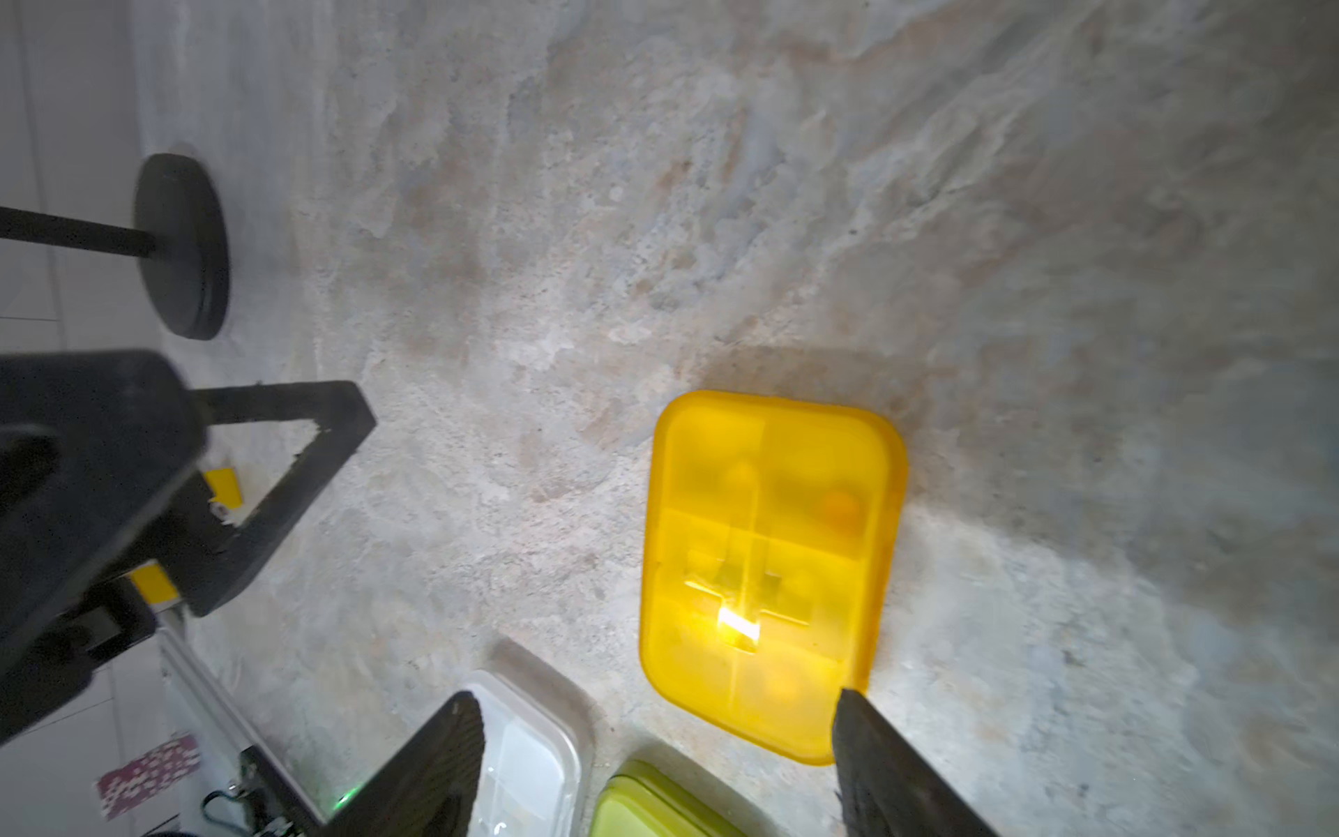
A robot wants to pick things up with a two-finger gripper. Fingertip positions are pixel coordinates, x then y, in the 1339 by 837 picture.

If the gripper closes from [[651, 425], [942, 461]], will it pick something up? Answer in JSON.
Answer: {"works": true}

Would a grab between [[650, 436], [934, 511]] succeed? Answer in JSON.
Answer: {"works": true}

